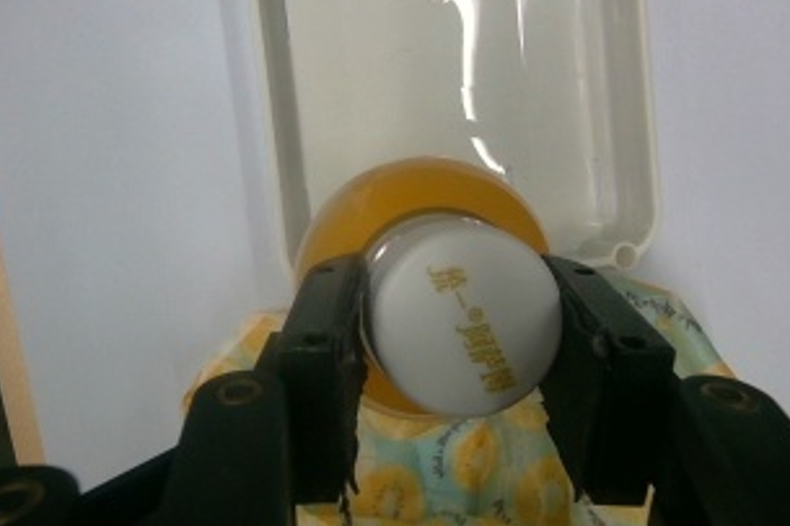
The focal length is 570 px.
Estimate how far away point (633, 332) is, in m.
0.079
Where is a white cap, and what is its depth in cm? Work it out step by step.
Location: (464, 307)
Opposite edges: (464, 218), (464, 415)
Span in the image = 415 - 218 = 197 px
Real span ~ 3.2 cm
Depth = focal length * real span / span in the image = 570 * 3.2 / 197 = 9.3 cm
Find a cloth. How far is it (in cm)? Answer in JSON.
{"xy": [472, 516], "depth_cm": 31.5}
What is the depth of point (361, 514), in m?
0.313
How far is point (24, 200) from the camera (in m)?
0.292
